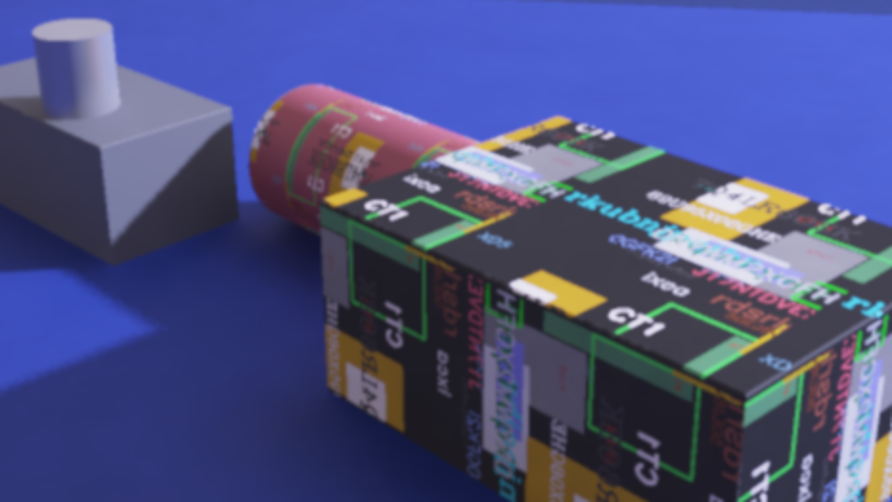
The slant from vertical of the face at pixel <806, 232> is 90°.
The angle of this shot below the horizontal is 26°.
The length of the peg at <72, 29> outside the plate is 1.5 inches.
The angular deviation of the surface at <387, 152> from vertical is 58°.
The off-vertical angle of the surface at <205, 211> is 0°.
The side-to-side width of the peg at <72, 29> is 1.4 inches.
